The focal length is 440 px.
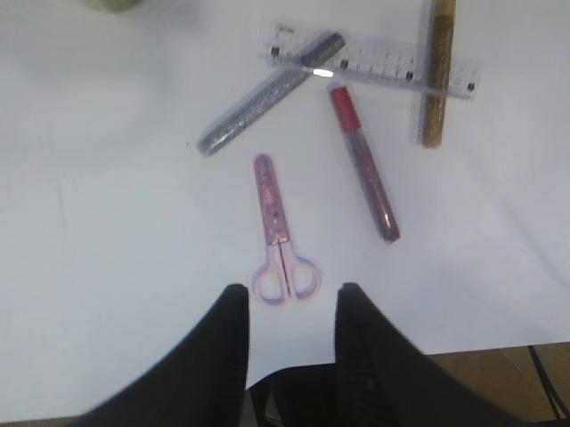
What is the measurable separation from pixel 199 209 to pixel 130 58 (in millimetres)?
114

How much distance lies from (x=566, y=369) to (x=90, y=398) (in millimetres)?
1122

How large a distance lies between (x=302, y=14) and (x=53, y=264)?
0.820 feet

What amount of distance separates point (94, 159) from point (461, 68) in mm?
274

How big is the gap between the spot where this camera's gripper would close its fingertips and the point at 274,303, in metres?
0.235

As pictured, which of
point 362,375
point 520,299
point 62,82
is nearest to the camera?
point 362,375

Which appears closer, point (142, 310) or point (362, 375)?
point (362, 375)

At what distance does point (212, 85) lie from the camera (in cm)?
30.9

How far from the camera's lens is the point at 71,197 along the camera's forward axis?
1.009 ft

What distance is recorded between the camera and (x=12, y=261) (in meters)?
0.308

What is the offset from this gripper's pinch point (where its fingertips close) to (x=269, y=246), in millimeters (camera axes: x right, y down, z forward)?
(-15, 6, 217)

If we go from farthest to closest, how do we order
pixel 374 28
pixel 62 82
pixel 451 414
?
pixel 374 28
pixel 62 82
pixel 451 414

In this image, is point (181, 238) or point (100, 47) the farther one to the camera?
point (181, 238)

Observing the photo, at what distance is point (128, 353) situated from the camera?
13.25 inches

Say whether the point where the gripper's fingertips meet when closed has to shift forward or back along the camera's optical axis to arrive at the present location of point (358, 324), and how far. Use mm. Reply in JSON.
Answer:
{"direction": "back", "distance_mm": 26}

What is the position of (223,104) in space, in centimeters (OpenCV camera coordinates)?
(-4.5, -6.7, 31.2)

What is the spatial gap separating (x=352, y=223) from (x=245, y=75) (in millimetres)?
140

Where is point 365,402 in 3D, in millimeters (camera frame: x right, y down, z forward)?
(15, 39, 85)

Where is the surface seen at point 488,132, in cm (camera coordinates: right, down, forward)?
(16.1, -5.2, 35.0)

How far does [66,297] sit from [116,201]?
8.0 cm

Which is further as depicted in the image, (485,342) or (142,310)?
(485,342)

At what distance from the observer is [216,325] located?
9.3 centimetres

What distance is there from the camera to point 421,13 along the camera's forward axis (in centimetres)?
32.4

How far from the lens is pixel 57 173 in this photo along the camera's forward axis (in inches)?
11.92

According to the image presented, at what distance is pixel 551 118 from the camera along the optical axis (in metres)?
0.357

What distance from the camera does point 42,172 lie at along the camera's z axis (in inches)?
11.84

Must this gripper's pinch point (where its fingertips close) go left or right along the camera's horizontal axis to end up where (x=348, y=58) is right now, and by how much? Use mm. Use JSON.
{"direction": "right", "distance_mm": 44}
